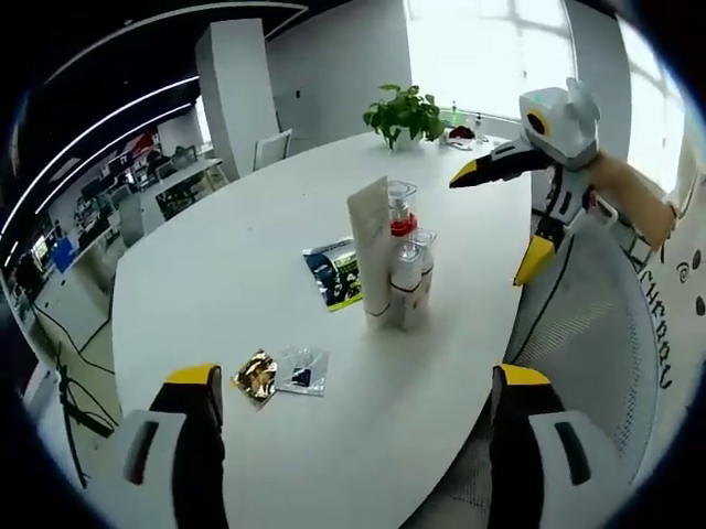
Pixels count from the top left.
spatial distance the round white bench at pixel <199, 287> to the bottles at pixel <399, 268> (centimeters): 41.0
the surface at <300, 92> distance from lens (centimeters): 257.8
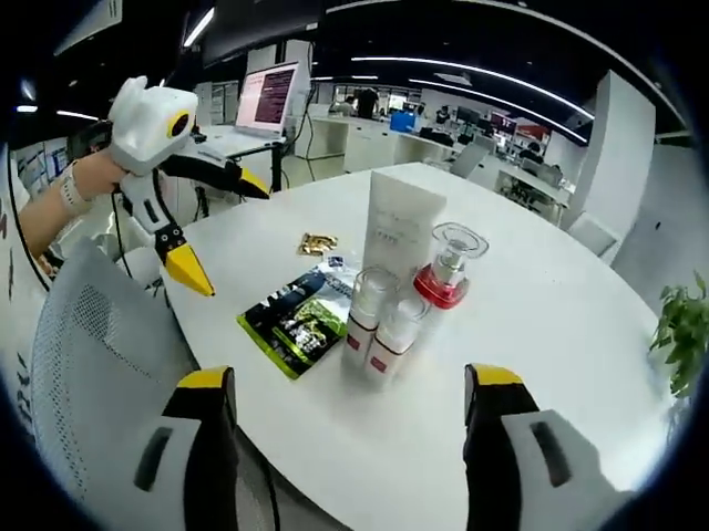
spatial distance the tube at pixel <397, 238> to the surface at <406, 384> (centimeters): 15.9
the surface at <406, 384> distance from lens (centimeters): 22.4
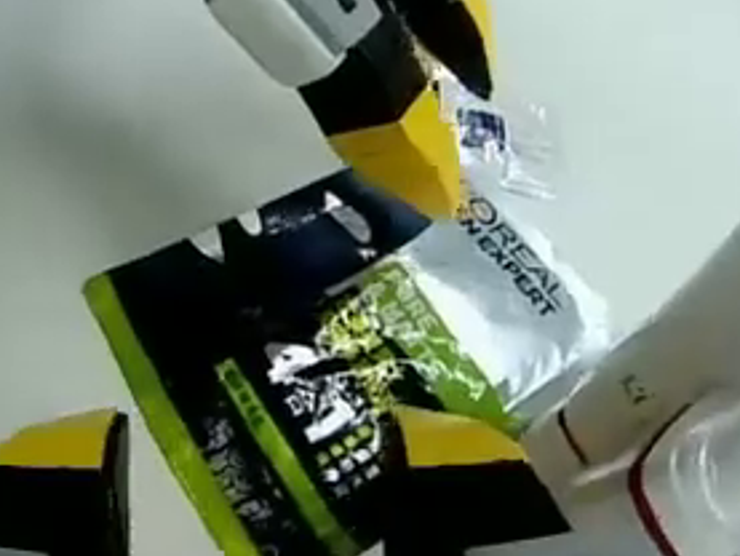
spatial distance the green sachet at pixel <308, 407> to the surface at <709, 279> (centimeters): 11.2
the green sachet at pixel <308, 407> distance from lens (centimeters): 16.3
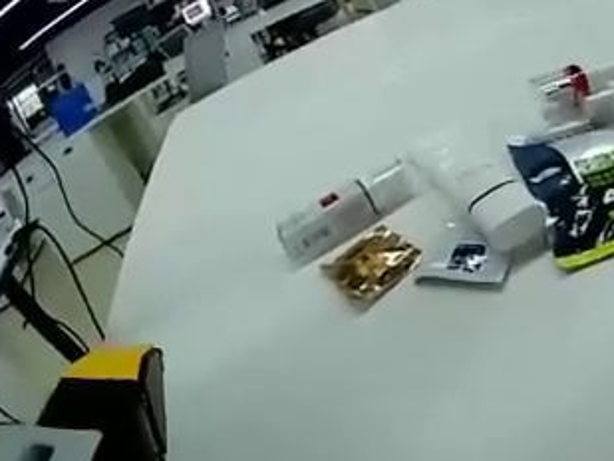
spatial distance the white table at pixel <366, 428> to the surface at <241, 60> (centimeters): 225.2
the surface at <255, 46> distance from lens (centimeters): 224.6
